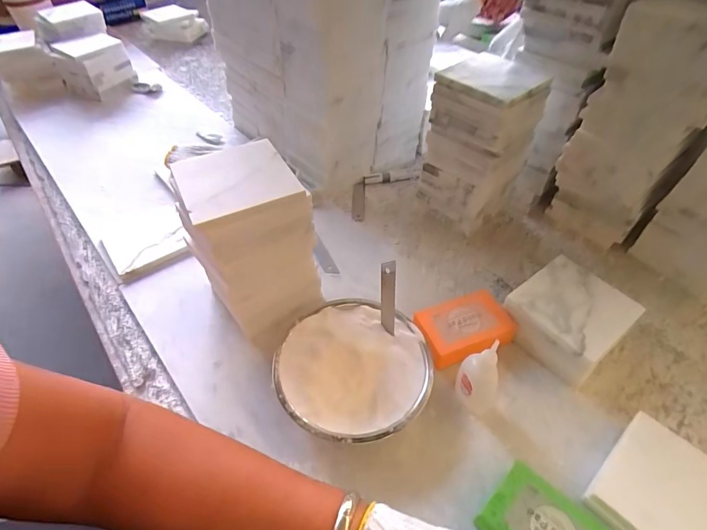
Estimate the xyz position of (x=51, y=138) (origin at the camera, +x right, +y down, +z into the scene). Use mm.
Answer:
(-568, -238, 778)

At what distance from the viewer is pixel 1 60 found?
2.755ft

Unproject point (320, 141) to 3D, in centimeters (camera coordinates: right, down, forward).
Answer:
(-4.8, -18.3, 61.2)

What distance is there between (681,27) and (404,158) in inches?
16.18

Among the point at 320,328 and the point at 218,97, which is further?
the point at 218,97

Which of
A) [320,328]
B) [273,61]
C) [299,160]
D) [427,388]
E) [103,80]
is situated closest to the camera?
[427,388]

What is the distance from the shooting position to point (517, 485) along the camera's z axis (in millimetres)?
336

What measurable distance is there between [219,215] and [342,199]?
1.050 feet

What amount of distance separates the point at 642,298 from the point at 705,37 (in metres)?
0.286

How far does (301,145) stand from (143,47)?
79.2cm

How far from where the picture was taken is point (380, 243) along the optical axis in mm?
576

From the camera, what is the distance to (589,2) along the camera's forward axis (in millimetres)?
449

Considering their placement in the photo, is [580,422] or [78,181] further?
[78,181]

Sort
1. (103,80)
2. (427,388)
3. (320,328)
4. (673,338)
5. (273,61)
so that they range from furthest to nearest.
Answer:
(103,80)
(273,61)
(673,338)
(320,328)
(427,388)

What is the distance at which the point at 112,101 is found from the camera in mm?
855

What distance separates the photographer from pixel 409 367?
0.406 m

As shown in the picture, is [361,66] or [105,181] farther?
[105,181]

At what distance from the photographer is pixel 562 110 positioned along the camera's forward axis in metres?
0.544

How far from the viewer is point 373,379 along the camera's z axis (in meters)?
0.402

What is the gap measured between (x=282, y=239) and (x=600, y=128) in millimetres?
386

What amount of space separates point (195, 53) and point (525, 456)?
1109 mm

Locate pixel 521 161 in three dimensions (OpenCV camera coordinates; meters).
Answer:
(0.225, -0.138, 0.553)

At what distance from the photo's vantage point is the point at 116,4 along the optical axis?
3.642 feet
